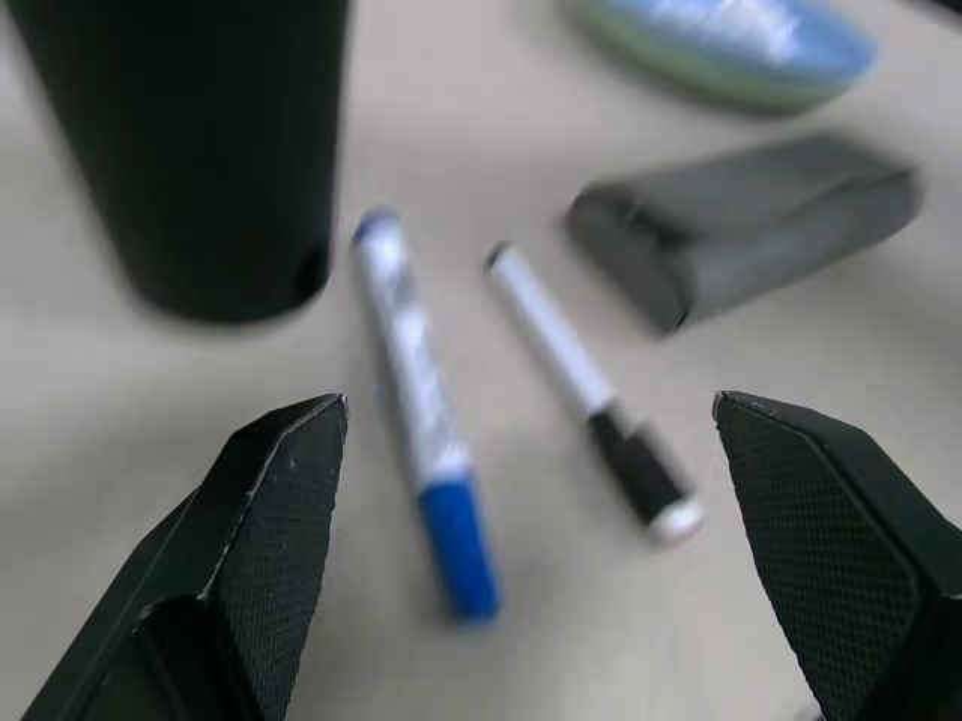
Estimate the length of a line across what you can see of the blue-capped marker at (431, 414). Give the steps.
Physical span: about 1.2 cm
Endpoints: (402, 423), (450, 410)
Span in pixels = sqrt((450 - 402)^2 + (423 - 410)^2) = 50 px
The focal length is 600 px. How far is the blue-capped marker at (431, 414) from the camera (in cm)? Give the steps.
Depth = focal length * physical span / span in pixels = 600 * 1.2 / 50 = 14.4 cm
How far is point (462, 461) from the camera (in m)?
0.137
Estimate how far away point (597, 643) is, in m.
0.128
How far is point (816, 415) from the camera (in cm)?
8.2
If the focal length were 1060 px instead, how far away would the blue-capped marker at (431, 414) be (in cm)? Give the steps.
Depth = focal length * physical span / span in pixels = 1060 * 1.2 / 50 = 25.4 cm
